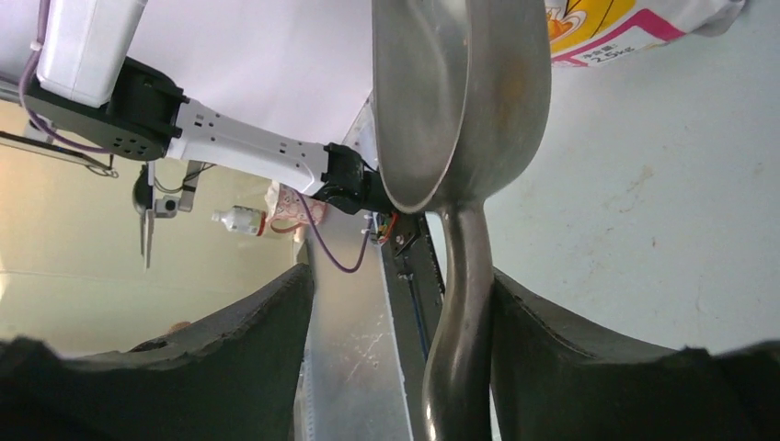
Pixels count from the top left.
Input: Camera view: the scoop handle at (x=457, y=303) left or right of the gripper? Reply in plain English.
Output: Horizontally, the scoop handle at (x=457, y=303) is offset from the gripper to the right.
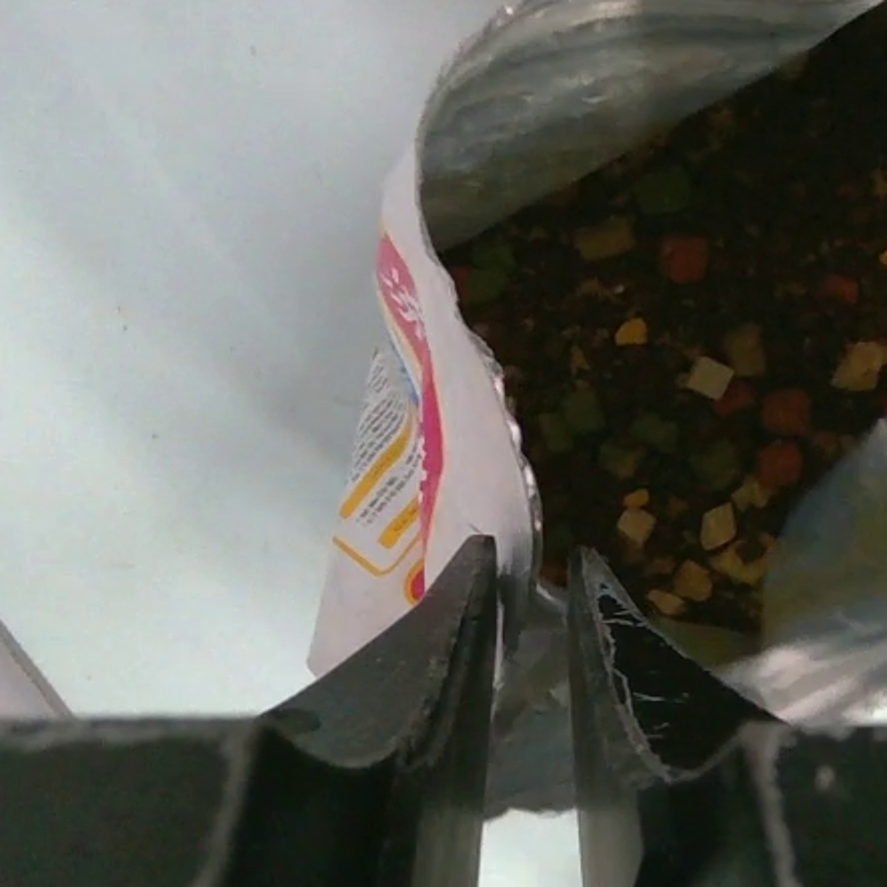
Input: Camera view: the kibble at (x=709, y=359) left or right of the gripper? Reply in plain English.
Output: Horizontally, the kibble at (x=709, y=359) is offset from the gripper to the right.
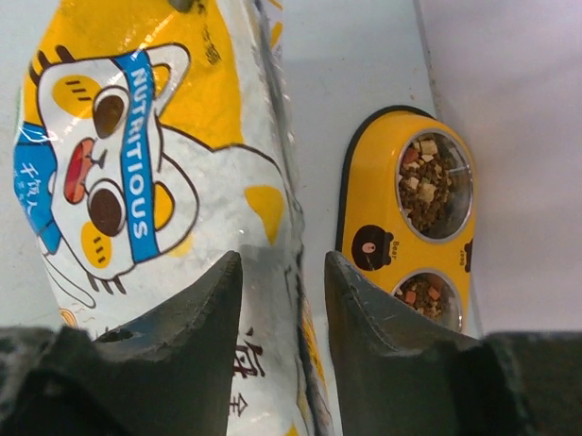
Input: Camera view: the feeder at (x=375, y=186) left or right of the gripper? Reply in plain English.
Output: Horizontally, the feeder at (x=375, y=186) is offset from the gripper to the right.
